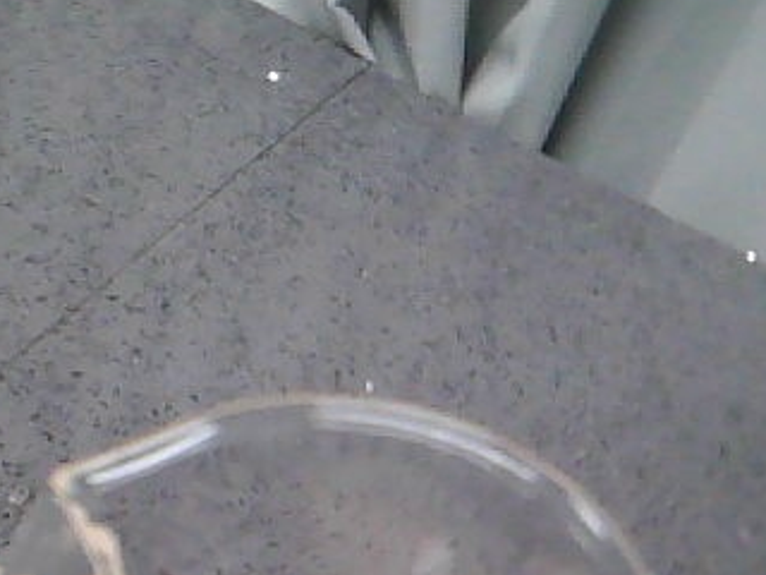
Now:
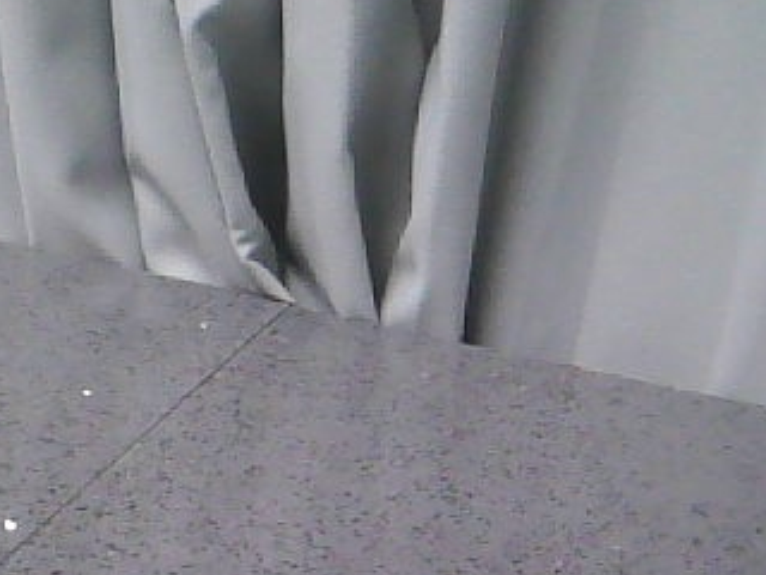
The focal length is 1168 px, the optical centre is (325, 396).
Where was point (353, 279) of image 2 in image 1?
[444, 50]
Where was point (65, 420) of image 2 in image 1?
[110, 178]
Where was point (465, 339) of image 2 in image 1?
[545, 148]
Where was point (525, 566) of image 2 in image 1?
[546, 453]
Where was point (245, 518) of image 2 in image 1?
[277, 341]
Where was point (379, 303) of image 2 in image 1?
[465, 86]
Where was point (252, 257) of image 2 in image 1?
[341, 3]
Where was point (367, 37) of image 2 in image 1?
out of view
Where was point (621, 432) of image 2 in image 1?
[680, 302]
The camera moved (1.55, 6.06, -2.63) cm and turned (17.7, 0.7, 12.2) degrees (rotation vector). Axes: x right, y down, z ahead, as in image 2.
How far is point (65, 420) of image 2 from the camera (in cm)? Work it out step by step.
Same point in image 1: (110, 178)
Lens distortion: small
With the camera's turn undone = (110, 178) rotated by (-17.7, -0.7, -12.2) degrees = (93, 591)
Parallax in y = 591 - 420 = 171 px
Pixels from centre = 591 - 396 = 195 px
Depth = (focal length * move down - pixels from centre * move ahead) / parallax = (1168 * 6.06 - 195 * (-2.63)) / 171 = (7078.08 - (-512.85)) / 171 = 7590.93 / 171 = 44.4 cm
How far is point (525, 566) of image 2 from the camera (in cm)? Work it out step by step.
Same point in image 1: (546, 453)
Lens distortion: small
With the camera's turn undone = (546, 453) rotated by (-17.7, -0.7, -12.2) degrees = (591, 778)
Parallax in y = 778 - 566 = 212 px
Pixels from centre = 778 - 396 = 382 px
Depth = (focal length * move down - pixels from centre * move ahead) / parallax = (1168 * 6.06 - 382 * (-2.63)) / 212 = (7078.08 - (-1004.66)) / 212 = 8082.74 / 212 = 38.1 cm
